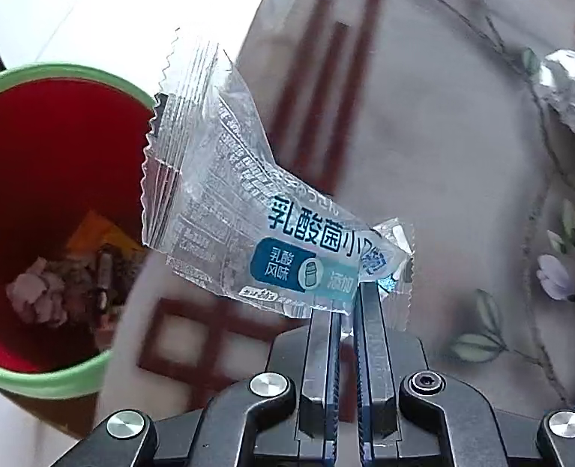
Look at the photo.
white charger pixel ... not in frame
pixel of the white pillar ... white pillar not found
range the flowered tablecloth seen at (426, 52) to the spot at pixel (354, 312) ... 23 cm
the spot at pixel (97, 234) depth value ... 49 cm
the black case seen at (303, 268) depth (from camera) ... black case not found
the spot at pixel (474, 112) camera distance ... 27 cm
